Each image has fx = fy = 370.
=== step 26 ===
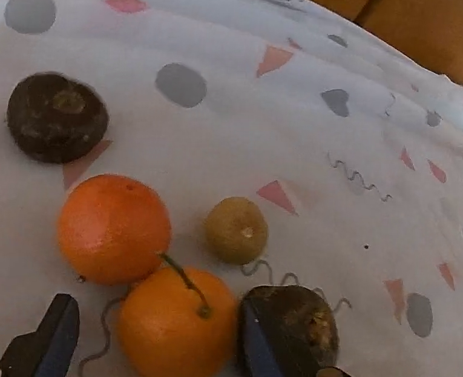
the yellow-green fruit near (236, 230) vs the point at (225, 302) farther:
The yellow-green fruit near (236, 230).
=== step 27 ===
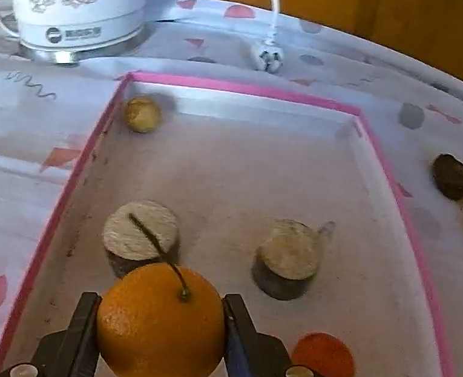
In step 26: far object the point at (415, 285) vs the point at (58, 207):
The point at (415, 285).
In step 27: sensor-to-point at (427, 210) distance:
10.4 in.
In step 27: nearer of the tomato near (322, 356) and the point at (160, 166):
The tomato near (322, 356).
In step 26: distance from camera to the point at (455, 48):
18.8 in.
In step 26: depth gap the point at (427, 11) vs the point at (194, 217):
9.9 in.
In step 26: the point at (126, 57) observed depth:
8.0 in.
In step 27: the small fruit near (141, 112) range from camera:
9.6 in.
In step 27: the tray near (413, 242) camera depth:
7.5 in.
